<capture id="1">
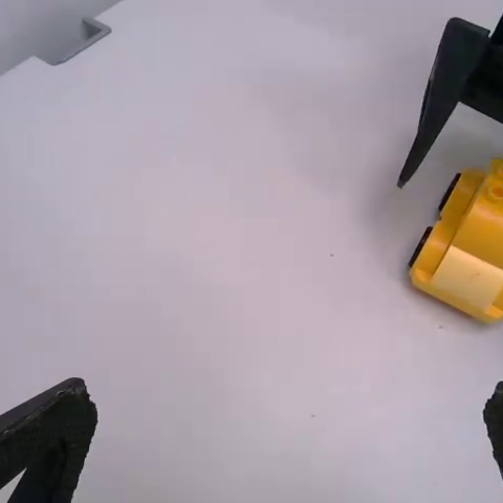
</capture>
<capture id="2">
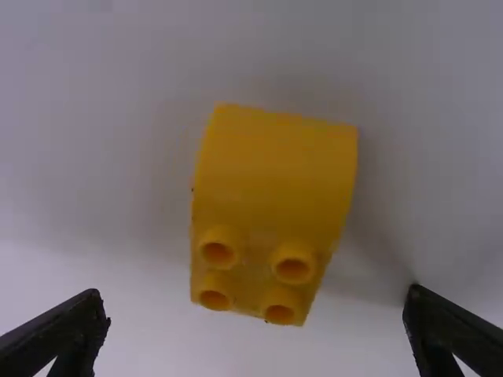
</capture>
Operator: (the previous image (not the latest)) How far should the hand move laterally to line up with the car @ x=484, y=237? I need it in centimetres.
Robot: right 9.9
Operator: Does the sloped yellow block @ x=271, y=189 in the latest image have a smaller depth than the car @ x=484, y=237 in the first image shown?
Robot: yes
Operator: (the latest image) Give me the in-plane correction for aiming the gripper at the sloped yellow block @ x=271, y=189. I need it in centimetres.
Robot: right 0.3 and up 4.7
